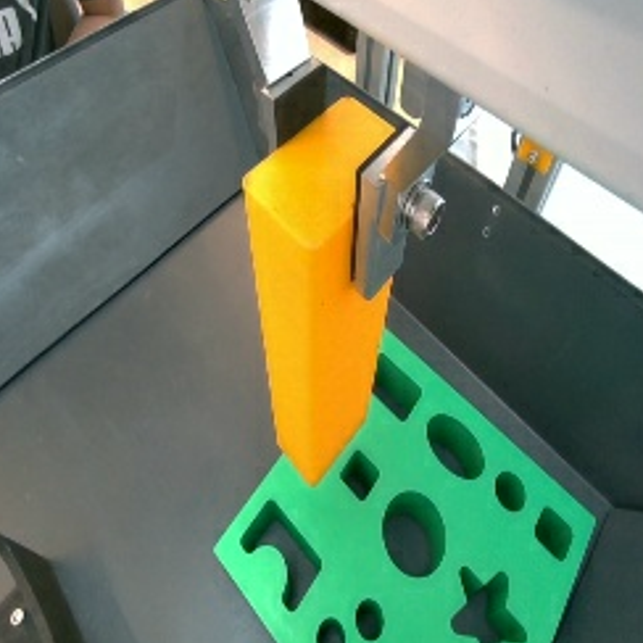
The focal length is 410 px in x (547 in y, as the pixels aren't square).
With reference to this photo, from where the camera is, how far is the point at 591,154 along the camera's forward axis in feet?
0.221

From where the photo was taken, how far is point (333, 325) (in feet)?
0.494

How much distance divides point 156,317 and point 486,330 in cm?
38.1

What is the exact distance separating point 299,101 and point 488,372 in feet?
1.277

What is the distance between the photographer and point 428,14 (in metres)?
0.075

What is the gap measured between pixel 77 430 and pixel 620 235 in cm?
58.9

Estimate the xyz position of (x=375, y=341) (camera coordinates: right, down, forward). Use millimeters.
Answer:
(25, 7, 191)

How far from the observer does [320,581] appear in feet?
1.081

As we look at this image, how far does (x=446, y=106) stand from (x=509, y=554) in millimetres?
330

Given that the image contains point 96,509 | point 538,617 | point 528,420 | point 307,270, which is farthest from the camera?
point 528,420

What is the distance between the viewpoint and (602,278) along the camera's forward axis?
1.134 ft

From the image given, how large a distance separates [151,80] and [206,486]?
1.217 feet

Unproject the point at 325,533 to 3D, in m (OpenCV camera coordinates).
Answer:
(0.003, 0.134, 0.345)

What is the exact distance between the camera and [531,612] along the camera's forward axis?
32.1 cm

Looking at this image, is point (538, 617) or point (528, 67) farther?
point (538, 617)

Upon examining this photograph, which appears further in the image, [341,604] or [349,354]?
[341,604]

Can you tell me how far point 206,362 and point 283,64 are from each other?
378 millimetres

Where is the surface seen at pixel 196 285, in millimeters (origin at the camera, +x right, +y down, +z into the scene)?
(-159, -34, 518)

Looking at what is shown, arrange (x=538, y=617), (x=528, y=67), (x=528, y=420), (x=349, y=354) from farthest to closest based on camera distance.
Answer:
(x=528, y=420) → (x=538, y=617) → (x=349, y=354) → (x=528, y=67)

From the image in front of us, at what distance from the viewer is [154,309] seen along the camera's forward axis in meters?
0.502

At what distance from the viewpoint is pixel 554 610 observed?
322 millimetres

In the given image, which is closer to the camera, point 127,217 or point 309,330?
point 309,330

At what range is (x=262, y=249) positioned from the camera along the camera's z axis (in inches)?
5.21
